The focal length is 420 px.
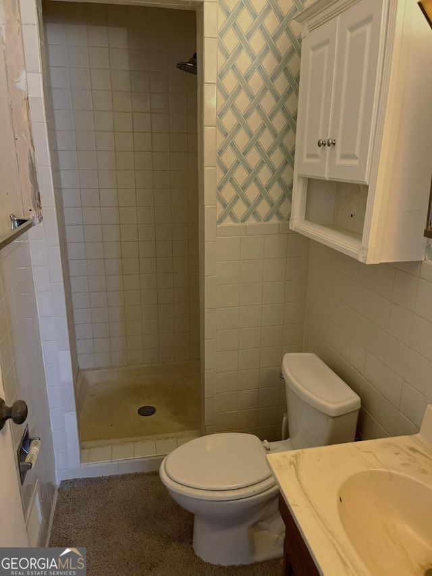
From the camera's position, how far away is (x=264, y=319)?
6.56 ft

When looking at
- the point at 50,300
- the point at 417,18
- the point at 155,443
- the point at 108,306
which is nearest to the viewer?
the point at 417,18

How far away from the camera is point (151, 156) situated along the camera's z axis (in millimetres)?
2666

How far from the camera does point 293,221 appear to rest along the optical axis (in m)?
1.69

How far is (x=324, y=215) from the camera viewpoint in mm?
1675

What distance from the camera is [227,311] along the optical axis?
1933 mm

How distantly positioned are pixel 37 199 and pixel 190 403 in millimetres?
1604

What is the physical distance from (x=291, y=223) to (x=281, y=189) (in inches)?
9.0

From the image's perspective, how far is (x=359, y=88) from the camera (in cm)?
117

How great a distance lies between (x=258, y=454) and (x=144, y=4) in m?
1.80

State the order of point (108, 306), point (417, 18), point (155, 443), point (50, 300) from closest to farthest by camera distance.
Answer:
point (417, 18) < point (50, 300) < point (155, 443) < point (108, 306)

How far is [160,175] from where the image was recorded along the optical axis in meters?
2.71

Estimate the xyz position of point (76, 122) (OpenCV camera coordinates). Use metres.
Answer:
(-0.84, -0.99, 2.53)

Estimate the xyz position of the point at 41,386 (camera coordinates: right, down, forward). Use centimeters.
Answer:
(-75, 42, 180)

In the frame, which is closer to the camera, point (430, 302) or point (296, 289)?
point (430, 302)

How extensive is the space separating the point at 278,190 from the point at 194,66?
0.83 metres

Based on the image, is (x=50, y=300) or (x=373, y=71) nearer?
(x=373, y=71)

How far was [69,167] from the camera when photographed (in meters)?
2.58

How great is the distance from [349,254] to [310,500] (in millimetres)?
683

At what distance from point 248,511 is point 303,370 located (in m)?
0.56

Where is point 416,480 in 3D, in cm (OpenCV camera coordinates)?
(51, 48, 106)

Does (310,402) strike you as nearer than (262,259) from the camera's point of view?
Yes

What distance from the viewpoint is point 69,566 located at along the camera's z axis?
1137 mm
